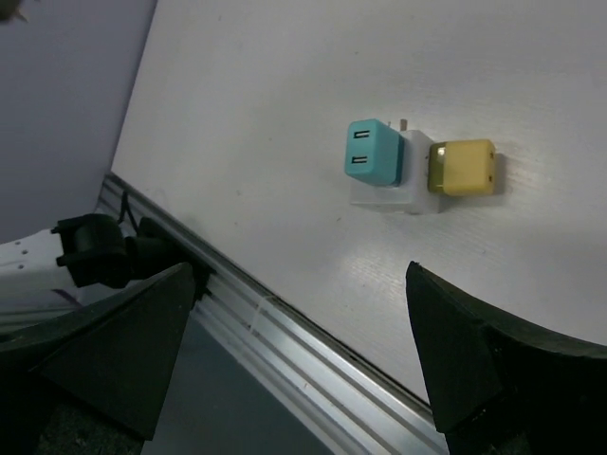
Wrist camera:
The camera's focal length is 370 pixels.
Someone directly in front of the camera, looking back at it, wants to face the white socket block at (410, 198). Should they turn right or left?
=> Left.
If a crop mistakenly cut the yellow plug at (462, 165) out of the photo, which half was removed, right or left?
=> Right.
